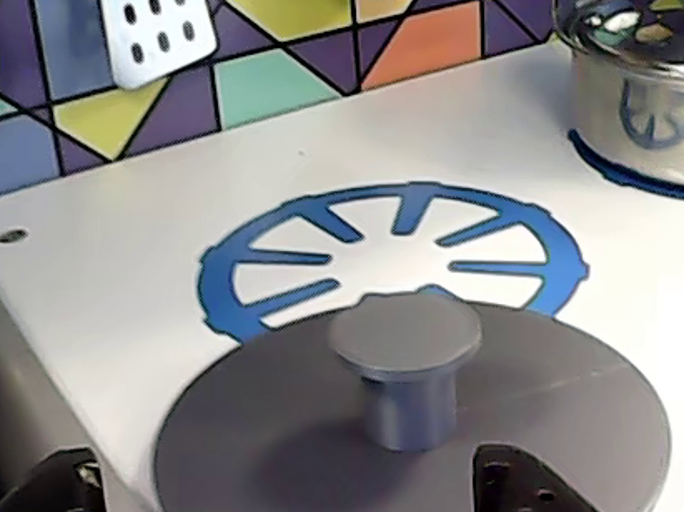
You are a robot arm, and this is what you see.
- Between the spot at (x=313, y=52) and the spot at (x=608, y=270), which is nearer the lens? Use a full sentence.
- Comparing the spot at (x=608, y=270) with the spot at (x=313, y=52), the nearer to the camera is the spot at (x=608, y=270).
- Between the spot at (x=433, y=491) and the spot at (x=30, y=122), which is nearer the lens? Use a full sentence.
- Comparing the spot at (x=30, y=122) with the spot at (x=433, y=491), the nearer to the camera is the spot at (x=433, y=491).
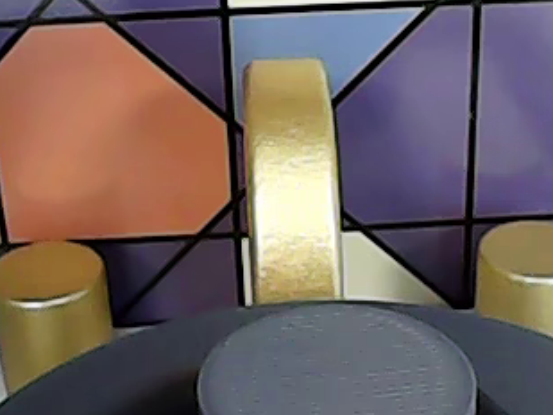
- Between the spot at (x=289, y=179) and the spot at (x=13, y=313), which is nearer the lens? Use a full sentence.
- Comparing the spot at (x=13, y=313) with the spot at (x=289, y=179), the nearer to the camera is the spot at (x=289, y=179).
